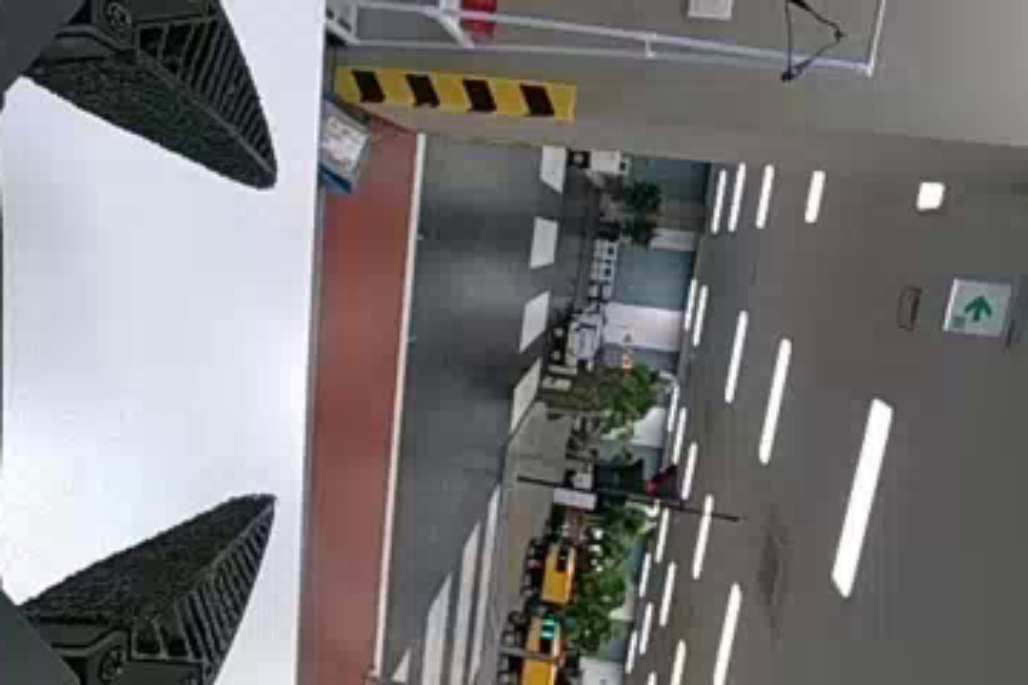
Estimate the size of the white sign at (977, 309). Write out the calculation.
Actual size ≈ 21.6 cm
Edge pixels: (974, 336), (981, 285)
Apparent size = sqrt((981 - 974)^2 + (336 - 285)^2) = 51 px
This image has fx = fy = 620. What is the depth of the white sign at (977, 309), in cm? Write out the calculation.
Distance from the camera = focal length * actual size / apparent size = 620 * 21.6 / 51 = 262.6 cm
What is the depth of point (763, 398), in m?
6.617
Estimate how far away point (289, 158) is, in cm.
41.3
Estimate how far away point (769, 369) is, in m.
6.630
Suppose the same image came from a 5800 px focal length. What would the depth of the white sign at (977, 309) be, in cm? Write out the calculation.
Distance from the camera = focal length * actual size / apparent size = 5800 * 21.6 / 51 = 2456.5 cm
